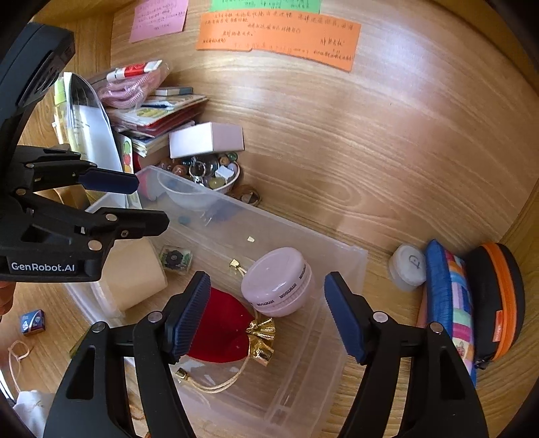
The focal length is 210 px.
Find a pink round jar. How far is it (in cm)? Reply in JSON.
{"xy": [276, 286], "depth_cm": 15.4}
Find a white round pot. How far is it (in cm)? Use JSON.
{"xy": [408, 266], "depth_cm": 22.7}
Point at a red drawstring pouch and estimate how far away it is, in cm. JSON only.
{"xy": [219, 330], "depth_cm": 14.8}
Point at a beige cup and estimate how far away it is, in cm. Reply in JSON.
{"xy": [131, 276], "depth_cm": 13.9}
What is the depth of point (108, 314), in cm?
12.0
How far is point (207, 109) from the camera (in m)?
0.26
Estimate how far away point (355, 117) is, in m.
0.20
